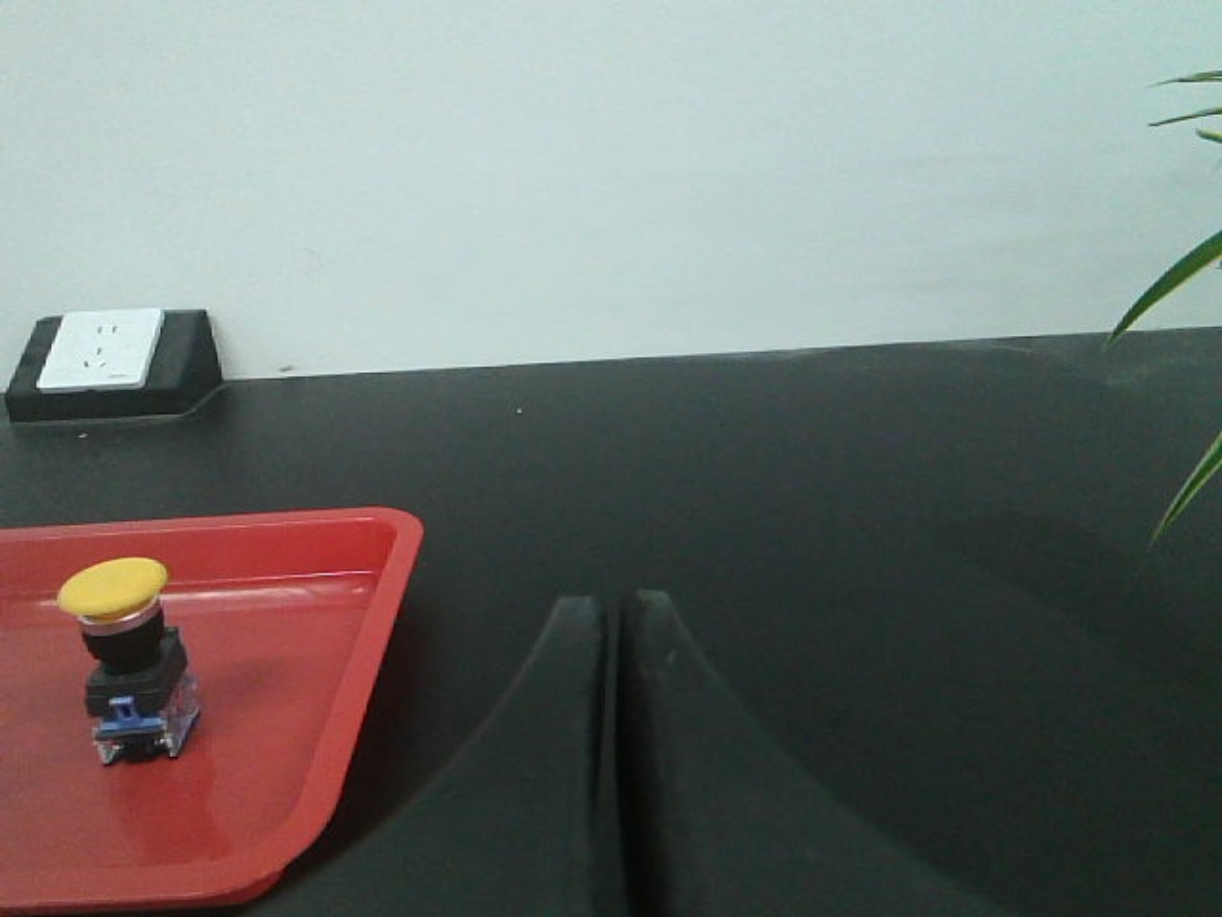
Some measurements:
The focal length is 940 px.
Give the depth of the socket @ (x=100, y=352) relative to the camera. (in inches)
About 31.8 inches from the camera.

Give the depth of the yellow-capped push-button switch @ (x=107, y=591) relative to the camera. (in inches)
About 14.5 inches from the camera.

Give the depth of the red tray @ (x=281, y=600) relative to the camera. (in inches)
About 19.8 inches from the camera.

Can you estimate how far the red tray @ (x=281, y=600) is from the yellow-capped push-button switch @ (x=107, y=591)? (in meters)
Roughly 0.138 meters in a straight line.

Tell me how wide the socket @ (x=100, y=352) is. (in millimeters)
Around 88 millimeters across.

